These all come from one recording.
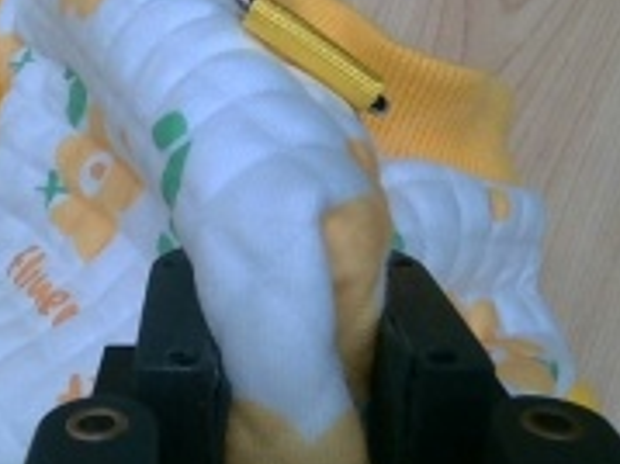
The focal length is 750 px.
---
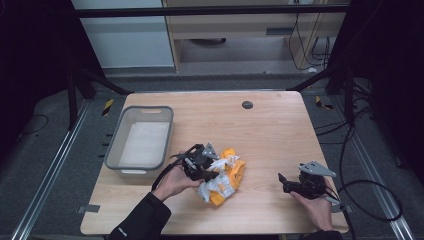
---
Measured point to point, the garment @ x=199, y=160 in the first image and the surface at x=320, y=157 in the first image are thirteen millimetres apart.
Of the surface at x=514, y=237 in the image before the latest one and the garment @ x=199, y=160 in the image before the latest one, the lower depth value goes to the garment @ x=199, y=160 in the image before the latest one.
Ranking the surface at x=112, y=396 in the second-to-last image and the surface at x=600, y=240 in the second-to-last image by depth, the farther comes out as the surface at x=600, y=240 in the second-to-last image.
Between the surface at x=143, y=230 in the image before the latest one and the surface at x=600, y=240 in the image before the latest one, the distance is one hundred twenty-nine millimetres.
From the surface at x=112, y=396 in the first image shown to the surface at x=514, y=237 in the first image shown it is ninety-two millimetres.
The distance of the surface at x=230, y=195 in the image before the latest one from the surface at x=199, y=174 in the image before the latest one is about five millimetres.
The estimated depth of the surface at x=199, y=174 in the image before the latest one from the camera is eighty-three millimetres.
